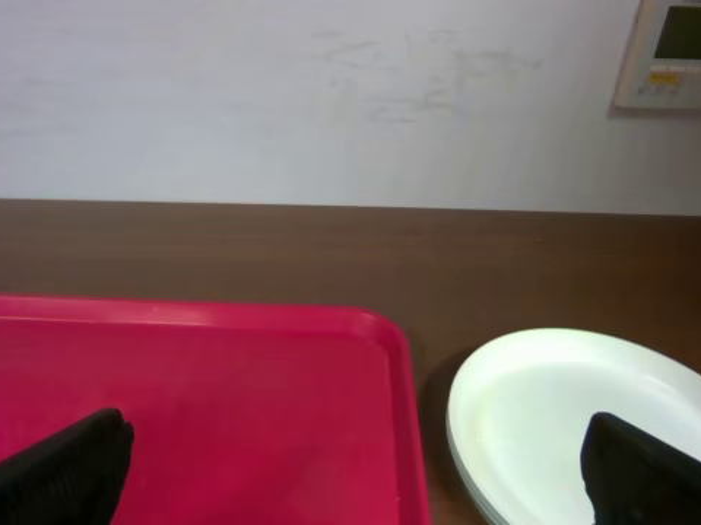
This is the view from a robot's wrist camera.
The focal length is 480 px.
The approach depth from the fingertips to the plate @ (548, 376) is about 0.202 m.
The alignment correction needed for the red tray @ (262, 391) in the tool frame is 0.064 m to the left and 0.146 m down.
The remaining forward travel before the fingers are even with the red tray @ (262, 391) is 0.187 m.
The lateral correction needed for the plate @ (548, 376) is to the right.
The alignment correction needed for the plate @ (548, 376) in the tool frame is 0.138 m to the right and 0.145 m down.
